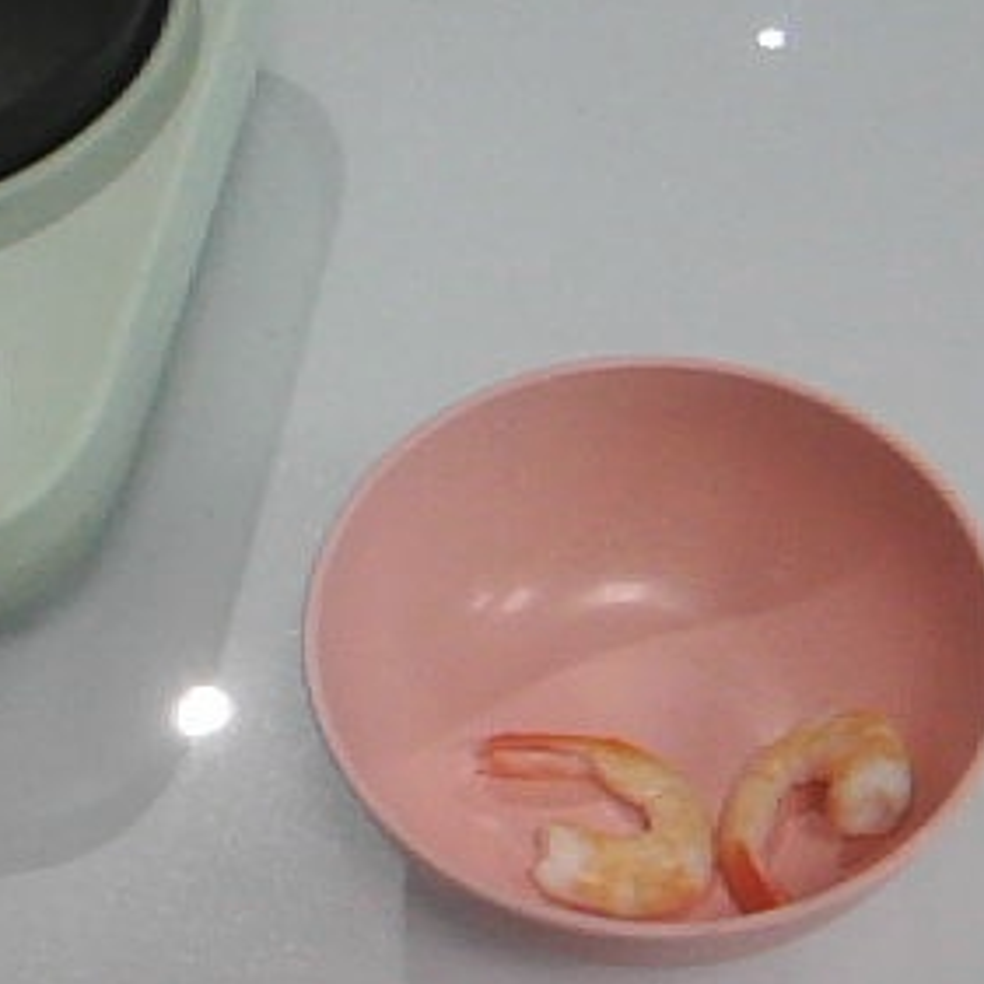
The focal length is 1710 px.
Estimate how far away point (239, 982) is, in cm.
34.9
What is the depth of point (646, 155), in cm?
47.8
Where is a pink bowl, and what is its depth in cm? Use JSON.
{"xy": [684, 558], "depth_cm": 37.9}
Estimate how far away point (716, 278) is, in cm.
45.2
